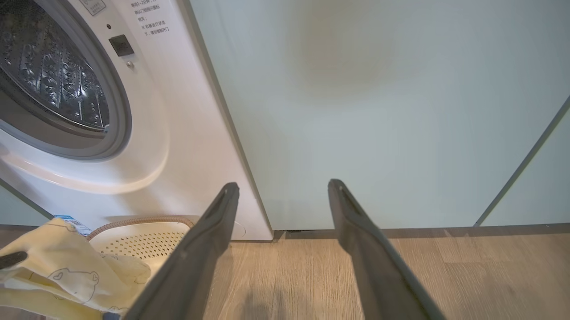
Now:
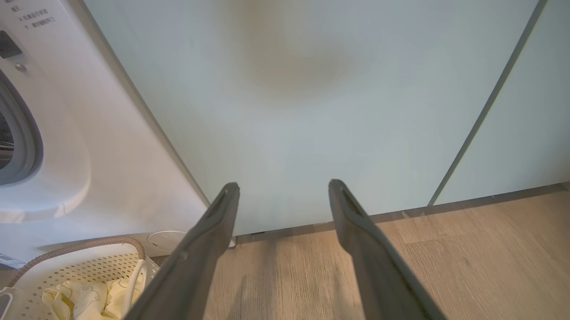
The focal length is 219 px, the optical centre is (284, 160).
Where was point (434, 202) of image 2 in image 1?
[481, 223]
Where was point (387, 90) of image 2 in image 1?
[444, 105]
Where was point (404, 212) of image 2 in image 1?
[446, 230]
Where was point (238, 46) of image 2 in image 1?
[311, 58]
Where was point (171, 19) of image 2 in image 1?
[260, 34]
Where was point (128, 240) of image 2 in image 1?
[183, 220]
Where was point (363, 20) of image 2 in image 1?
[428, 40]
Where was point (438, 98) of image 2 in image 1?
[496, 116]
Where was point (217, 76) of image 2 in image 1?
[289, 83]
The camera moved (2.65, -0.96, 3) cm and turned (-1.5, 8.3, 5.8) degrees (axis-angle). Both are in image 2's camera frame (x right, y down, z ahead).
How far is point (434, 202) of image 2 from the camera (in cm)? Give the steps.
In image 1: (481, 223)
Lens distortion: too large to triangulate
Depth: about 44.1 cm
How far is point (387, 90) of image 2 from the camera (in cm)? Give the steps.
In image 1: (444, 105)
Lens distortion: small
With the camera's turn undone = (444, 105) rotated by (1.5, -8.3, -5.8) degrees = (395, 91)
Shift in x = 395 - 387 = 8 px, too small to triangulate
Depth: about 24.6 cm
